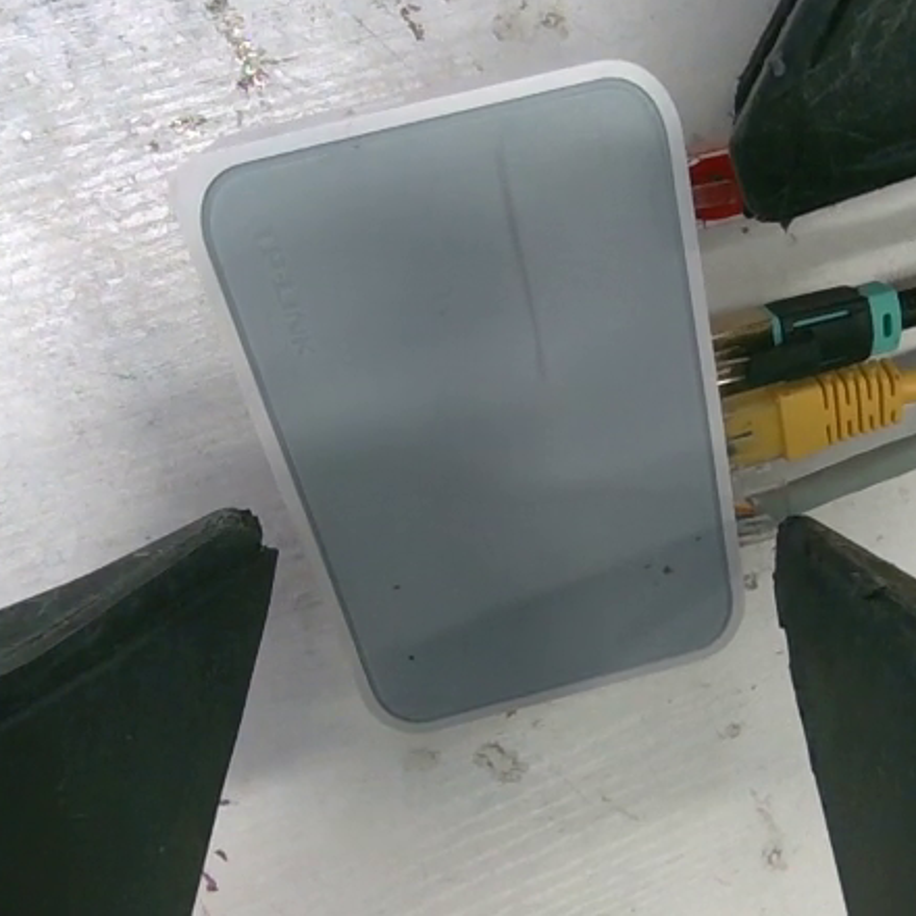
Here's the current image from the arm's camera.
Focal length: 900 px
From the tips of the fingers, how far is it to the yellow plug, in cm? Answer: 5
